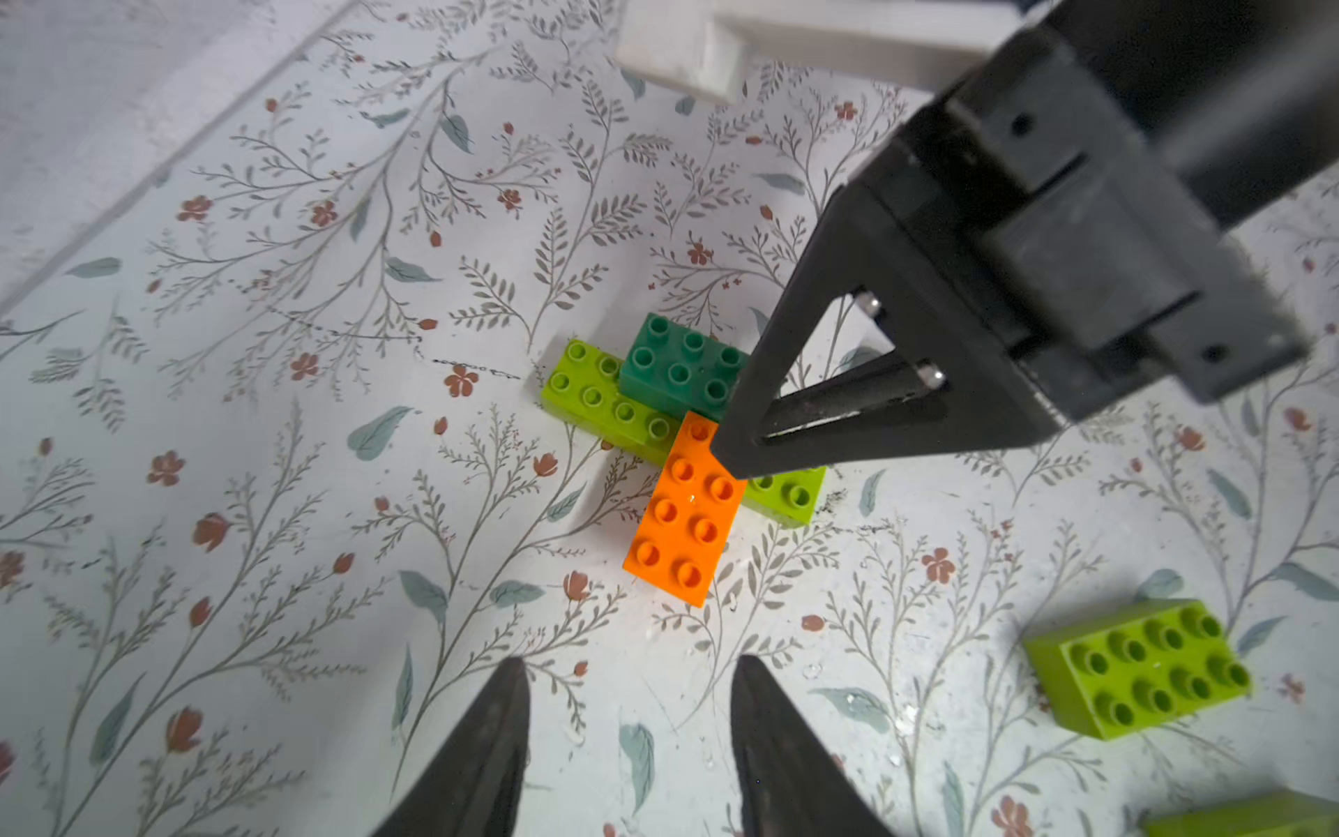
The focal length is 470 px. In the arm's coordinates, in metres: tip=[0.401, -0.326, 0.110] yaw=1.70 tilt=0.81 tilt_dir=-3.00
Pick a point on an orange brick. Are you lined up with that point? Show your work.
Orange brick: pixel (694, 501)
Going straight down, the gripper lands at: (643, 632)
Gap right in the image: about 0.021 m
Gap up in the image: about 0.047 m
Image right, in the arm's axes = (cos(yaw), sin(yaw)) = (cos(1.70), sin(1.70)) = (-0.129, 0.992)
Image up, in the arm's axes = (-sin(yaw), cos(yaw)) = (-0.992, -0.129)
Move = gap right * image right + gap up * image up = 0.021 * (-0.129, 0.992) + 0.047 * (-0.992, -0.129) = (-0.049, 0.015) m
New position = tip + move = (0.401, -0.326) + (-0.049, 0.015) = (0.352, -0.311) m
Length of the move = sqrt((-0.049)^2 + 0.015^2) = 0.051 m
Lined up (within 0.02 m)? 0.051 >= 0.02, so no
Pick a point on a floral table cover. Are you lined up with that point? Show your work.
Floral table cover: pixel (304, 513)
Going straight down, the gripper lands at: (643, 632)
Gap right in the image: about -0.155 m
Gap up in the image: about 0.049 m
Image right, in the arm's axes = (cos(yaw), sin(yaw)) = (cos(1.70), sin(1.70)) = (-0.129, 0.992)
Image up, in the arm's axes = (-sin(yaw), cos(yaw)) = (-0.992, -0.129)
Move = gap right * image right + gap up * image up = -0.155 * (-0.129, 0.992) + 0.049 * (-0.992, -0.129) = (-0.029, -0.160) m
New position = tip + move = (0.401, -0.326) + (-0.029, -0.160) = (0.372, -0.486) m
Length of the move = sqrt((-0.029)^2 + (-0.160)^2) = 0.163 m
Lined up (within 0.02 m)? 0.163 >= 0.02, so no
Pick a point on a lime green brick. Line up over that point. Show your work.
Lime green brick: pixel (1132, 669)
Going straight down, the gripper lands at: (643, 632)
Gap right in the image: about 0.185 m
Gap up in the image: about -0.012 m
Image right, in the arm's axes = (cos(yaw), sin(yaw)) = (cos(1.70), sin(1.70)) = (-0.129, 0.992)
Image up, in the arm's axes = (-sin(yaw), cos(yaw)) = (-0.992, -0.129)
Move = gap right * image right + gap up * image up = 0.185 * (-0.129, 0.992) + (-0.012) * (-0.992, -0.129) = (-0.012, 0.185) m
New position = tip + move = (0.401, -0.326) + (-0.012, 0.185) = (0.389, -0.141) m
Length of the move = sqrt((-0.012)^2 + 0.185^2) = 0.185 m
Lined up before the move (within 0.02 m)? 0.185 >= 0.02, so no
